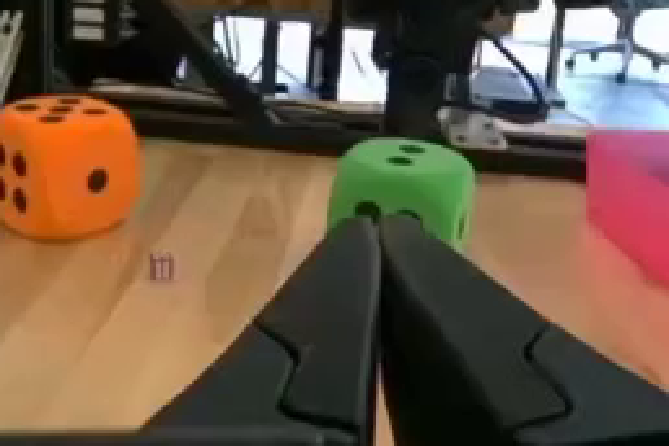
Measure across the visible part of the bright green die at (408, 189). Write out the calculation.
True size ≈ 8.3 cm
Edges: (338, 178), (471, 200)
Apparent size = √((471 - 338)² + (200 - 178)²) = 135 px
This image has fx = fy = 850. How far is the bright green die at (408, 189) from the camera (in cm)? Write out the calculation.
Distance = focal length × true size / apparent size = 850 × 8.3 / 135 = 52.3 cm
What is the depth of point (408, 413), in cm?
8.9
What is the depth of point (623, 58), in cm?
494.0
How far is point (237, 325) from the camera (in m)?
0.481
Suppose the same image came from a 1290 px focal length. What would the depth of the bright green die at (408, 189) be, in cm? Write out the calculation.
Distance = focal length × true size / apparent size = 1290 × 8.3 / 135 = 79.3 cm
